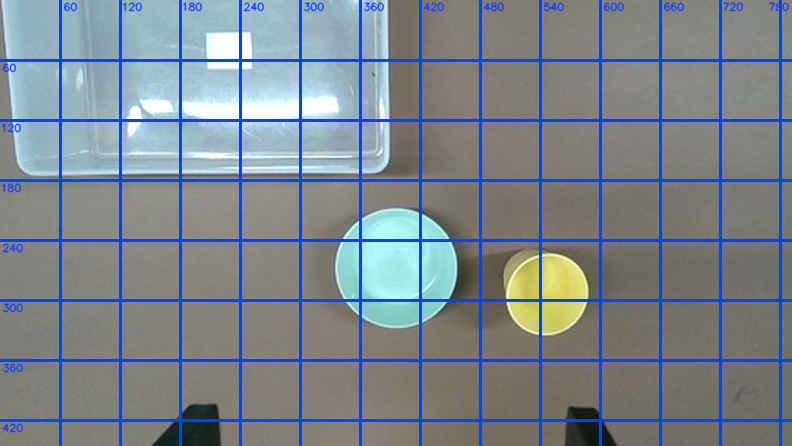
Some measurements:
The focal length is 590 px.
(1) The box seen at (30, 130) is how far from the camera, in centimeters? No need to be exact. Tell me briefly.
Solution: Roughly 51 cm.
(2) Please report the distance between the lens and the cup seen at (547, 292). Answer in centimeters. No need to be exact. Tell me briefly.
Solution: 61 cm from the camera.
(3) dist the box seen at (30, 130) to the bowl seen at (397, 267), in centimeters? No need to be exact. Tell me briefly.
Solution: Roughly 36 cm in a straight line.
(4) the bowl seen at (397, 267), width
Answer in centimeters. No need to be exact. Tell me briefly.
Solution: Probably around 12 cm.
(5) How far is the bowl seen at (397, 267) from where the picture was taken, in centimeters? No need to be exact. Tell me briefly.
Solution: Maybe 62 cm.
